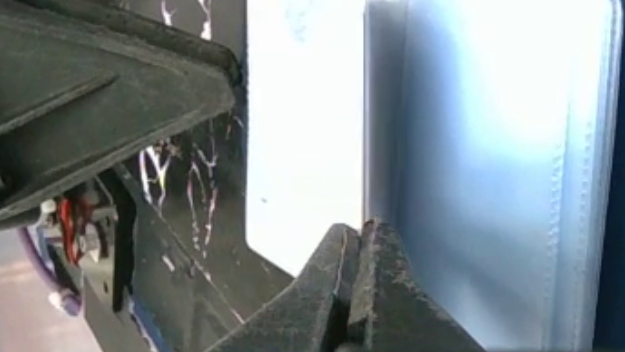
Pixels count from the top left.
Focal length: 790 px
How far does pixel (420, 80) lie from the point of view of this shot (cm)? The camera is 16.7cm from pixel (420, 80).
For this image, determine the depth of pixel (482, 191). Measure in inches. That's 6.0in.
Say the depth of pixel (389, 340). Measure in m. Somewhere near 0.087m.
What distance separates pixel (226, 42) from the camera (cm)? It's about 26.8cm away.
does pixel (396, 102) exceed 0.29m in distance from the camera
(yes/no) no
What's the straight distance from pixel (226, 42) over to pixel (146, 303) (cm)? I get 16.8cm.
